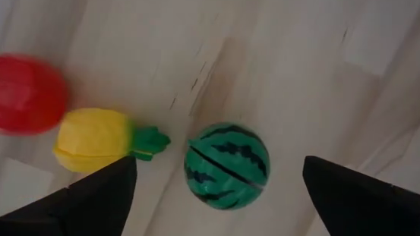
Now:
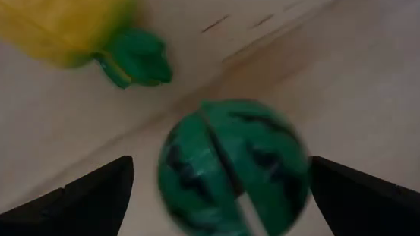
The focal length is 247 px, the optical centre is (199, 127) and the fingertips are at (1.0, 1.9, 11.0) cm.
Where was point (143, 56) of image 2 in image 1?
[151, 139]
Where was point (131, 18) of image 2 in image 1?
[136, 126]
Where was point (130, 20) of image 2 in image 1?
[136, 127]
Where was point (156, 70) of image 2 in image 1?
[160, 140]
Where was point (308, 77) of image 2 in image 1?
[235, 92]
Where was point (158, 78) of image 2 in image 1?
[163, 143]
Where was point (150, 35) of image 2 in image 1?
[148, 127]
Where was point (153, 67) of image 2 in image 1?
[158, 139]
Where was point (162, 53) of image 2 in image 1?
[158, 131]
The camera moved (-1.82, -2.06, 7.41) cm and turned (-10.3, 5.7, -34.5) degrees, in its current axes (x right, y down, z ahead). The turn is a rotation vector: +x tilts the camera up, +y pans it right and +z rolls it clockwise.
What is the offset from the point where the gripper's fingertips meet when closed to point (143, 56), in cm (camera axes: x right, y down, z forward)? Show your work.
Same point in image 1: (151, 139)
Lens distortion: small
With the camera's turn undone = (151, 139) rotated by (10.3, -5.7, 34.5) degrees = (140, 59)
Parallax in x = 140 − 143 = -3 px, too small to triangulate
Depth ≈ 9.2 cm
Right of the camera = (x − centre x) × depth / focal length = (143 − 199) × 9.2 / 247 = -2.1 cm
Down from the camera = (y − centre y) × depth / focal length = (56 − 127) × 9.2 / 247 = -2.6 cm
From the fingertips = (right, down, depth) − fingertips = (-2.1, -2.6, 9.2) − (1.0, 1.9, 11.0) = (-3.1, -4.5, -1.8) cm
Between the fingers? no
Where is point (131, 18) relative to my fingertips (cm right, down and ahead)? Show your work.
Same point in image 1: (136, 126)
Lens distortion: small, but the point shifts too little to triangulate reliably
Depth ≈ 10.1 cm
Right of the camera = (x − centre x) × depth / focal length = (131 − 199) × 10.1 / 247 = -2.8 cm
Down from the camera = (y − centre y) × depth / focal length = (18 − 127) × 10.1 / 247 = -4.5 cm
From the fingertips = (right, down, depth) − fingertips = (-2.8, -4.5, 10.1) − (1.0, 1.9, 11.0) = (-3.8, -6.4, -0.9) cm
Between the fingers? no
